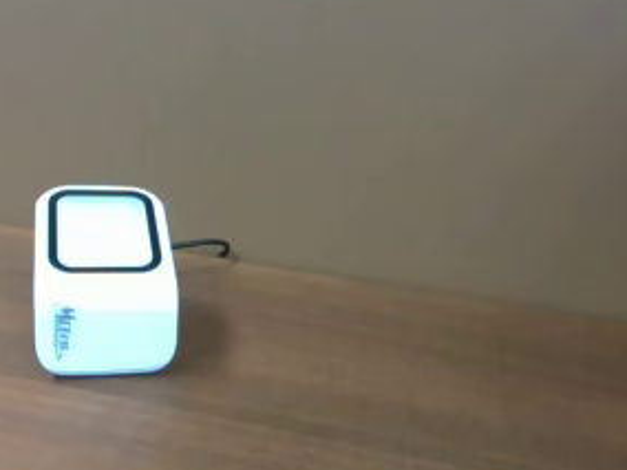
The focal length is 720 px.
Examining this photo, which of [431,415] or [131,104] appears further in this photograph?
[131,104]

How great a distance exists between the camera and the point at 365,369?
497 mm

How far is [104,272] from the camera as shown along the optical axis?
44.1 centimetres

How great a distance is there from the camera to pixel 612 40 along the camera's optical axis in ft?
1.818

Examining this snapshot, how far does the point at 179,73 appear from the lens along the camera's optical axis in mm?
586

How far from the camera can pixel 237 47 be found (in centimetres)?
57.6

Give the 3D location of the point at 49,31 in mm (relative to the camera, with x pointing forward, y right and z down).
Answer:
(581, -218, -168)

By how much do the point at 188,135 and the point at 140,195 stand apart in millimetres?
113

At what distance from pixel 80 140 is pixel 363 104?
0.244 m

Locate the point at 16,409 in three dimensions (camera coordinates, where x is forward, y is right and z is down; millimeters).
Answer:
(398, -174, 102)

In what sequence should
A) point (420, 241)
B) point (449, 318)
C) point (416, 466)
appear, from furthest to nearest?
1. point (420, 241)
2. point (449, 318)
3. point (416, 466)

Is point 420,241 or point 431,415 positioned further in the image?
point 420,241

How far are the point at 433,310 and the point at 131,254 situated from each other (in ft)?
0.859

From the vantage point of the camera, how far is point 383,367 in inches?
19.83

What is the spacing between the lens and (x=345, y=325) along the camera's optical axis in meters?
0.552

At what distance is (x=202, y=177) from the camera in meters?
0.618

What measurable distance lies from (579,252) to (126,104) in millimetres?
396

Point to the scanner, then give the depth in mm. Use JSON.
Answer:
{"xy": [107, 281], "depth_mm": 435}
